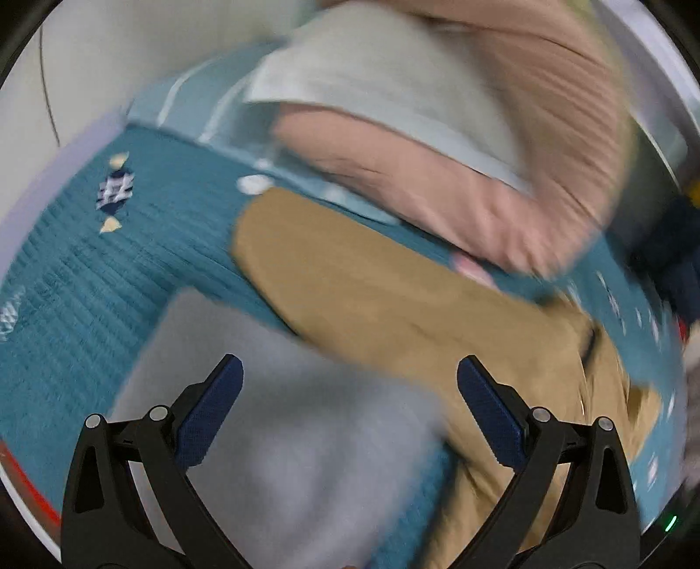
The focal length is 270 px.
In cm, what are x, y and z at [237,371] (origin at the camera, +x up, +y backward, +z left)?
(-3.8, -10.3, 4.8)

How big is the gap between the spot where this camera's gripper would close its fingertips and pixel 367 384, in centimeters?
3.5

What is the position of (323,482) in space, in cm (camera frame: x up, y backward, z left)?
(-11.3, -12.1, 1.5)

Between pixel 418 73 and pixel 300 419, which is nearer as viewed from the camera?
pixel 300 419

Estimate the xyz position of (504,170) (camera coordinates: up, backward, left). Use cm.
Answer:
(13.0, -25.3, -17.8)

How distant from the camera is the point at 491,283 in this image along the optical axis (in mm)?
321

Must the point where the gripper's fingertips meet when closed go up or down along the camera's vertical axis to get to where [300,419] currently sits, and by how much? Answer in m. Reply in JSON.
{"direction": "down", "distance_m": 0.042}

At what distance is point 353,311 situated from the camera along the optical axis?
0.229 meters

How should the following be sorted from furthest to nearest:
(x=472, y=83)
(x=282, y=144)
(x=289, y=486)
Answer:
(x=282, y=144) > (x=472, y=83) > (x=289, y=486)

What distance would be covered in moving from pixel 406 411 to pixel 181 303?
0.172 m

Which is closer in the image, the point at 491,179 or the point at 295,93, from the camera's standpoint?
the point at 295,93

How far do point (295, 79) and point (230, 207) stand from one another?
156 mm

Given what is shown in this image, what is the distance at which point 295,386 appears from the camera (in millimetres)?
144

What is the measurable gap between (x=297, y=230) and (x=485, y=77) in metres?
0.273

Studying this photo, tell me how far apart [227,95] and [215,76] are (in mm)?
57

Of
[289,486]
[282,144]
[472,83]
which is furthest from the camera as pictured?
[282,144]

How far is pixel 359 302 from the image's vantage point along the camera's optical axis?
23.6cm

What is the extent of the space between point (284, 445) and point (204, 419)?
0.231 feet

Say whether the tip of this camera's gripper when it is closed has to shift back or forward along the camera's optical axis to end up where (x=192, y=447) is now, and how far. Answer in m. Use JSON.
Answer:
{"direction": "back", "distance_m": 0.069}

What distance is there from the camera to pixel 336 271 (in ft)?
0.812

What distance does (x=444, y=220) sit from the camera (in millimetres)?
287

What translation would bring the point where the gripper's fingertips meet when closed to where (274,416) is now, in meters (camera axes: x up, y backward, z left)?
(-0.040, -0.003, 0.043)

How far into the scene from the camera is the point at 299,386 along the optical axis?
5.68 inches

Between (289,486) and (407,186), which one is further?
(407,186)

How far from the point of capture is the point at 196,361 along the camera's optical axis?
145 millimetres

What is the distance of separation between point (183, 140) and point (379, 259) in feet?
1.114

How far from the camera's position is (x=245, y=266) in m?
0.230
